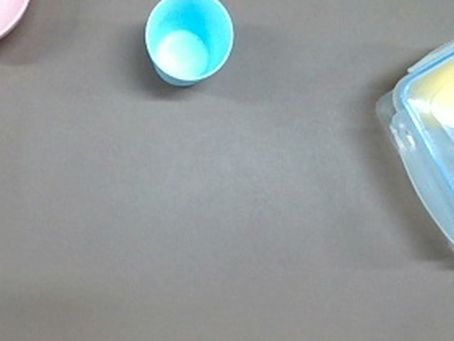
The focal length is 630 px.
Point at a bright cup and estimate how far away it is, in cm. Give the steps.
Location: (188, 34)
Opposite edges: (149, 55), (228, 16)
Size in pixels = √((228 - 149)² + (55 - 16)²) = 88 px
True size ≈ 8.2 cm
Depth = focal length · true size / size in pixels = 630 · 8.2 / 88 = 58.7 cm
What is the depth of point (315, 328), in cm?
64.8
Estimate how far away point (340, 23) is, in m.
0.622
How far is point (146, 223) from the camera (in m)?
0.633
